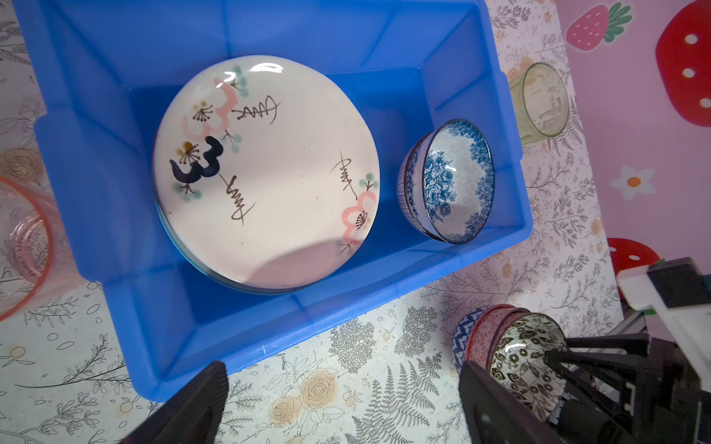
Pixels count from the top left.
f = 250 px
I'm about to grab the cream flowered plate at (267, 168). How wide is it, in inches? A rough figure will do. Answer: About 8 inches.
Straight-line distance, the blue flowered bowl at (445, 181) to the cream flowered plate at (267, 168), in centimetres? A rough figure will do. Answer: Around 21 centimetres, point to point.
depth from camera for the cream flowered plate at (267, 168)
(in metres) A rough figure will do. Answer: That's 0.24 metres.
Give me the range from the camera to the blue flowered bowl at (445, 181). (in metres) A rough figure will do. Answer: About 0.30 metres from the camera.
